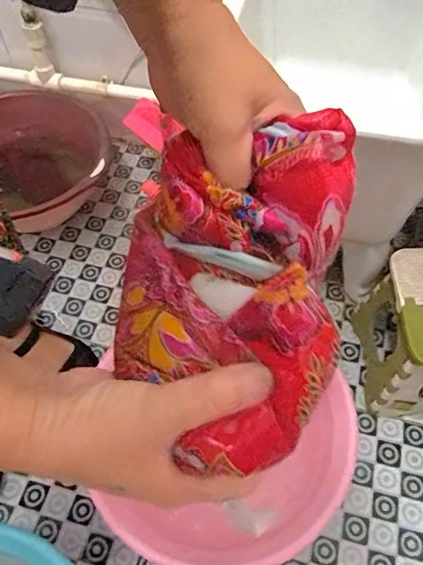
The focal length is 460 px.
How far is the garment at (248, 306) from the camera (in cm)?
21.8
